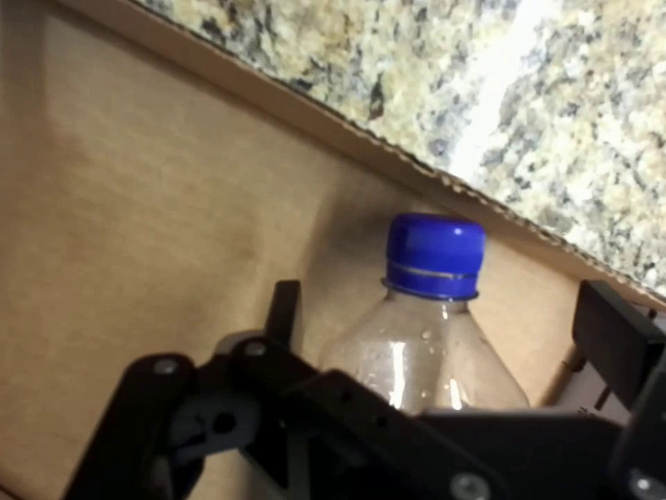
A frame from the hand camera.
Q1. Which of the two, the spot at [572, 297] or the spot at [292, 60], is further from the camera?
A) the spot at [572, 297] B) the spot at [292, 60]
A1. A

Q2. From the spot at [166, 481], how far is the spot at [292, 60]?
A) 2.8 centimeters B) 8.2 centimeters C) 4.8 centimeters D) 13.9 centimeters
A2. D

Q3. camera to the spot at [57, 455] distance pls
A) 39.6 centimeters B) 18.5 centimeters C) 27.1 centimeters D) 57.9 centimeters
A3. B

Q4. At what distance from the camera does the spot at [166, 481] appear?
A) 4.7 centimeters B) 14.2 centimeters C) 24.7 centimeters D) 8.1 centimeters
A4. D

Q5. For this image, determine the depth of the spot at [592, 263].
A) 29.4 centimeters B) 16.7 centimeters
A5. B

